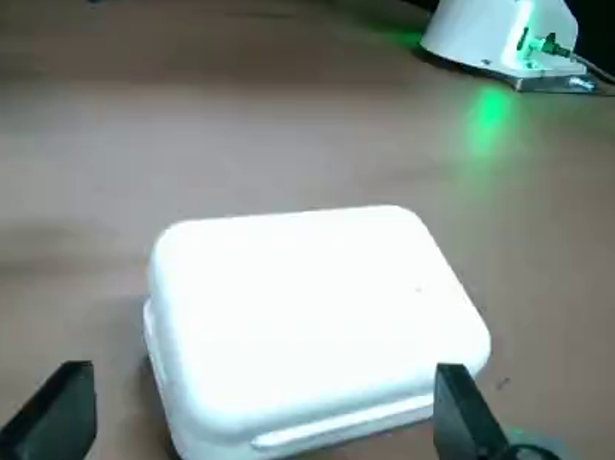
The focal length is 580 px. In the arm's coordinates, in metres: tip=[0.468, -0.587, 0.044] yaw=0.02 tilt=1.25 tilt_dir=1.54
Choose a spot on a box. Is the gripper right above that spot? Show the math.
Box: at (313, 317)
Going straight down, the gripper lands at: (263, 401)
Offset right in the image ≈ 0.013 m
Offset up in the image ≈ 0.026 m
Image right, in the arm's axes = (cos(yaw), sin(yaw)) = (cos(0.02), sin(0.02)) = (1.000, 0.020)
Image up, in the arm's axes = (-sin(yaw), cos(yaw)) = (-0.020, 1.000)
Move = offset right · image right + offset up · image up = 0.013 · (1.000, 0.020) + 0.026 · (-0.020, 1.000) = (0.012, 0.026) m
Goal = tip + move = (0.468, -0.587) + (0.012, 0.026) = (0.480, -0.561) m
Length of the move = √(0.012² + 0.026²) = 0.029 m
Lined up (within 0.02 m)? 0.029 ≥ 0.02, so no
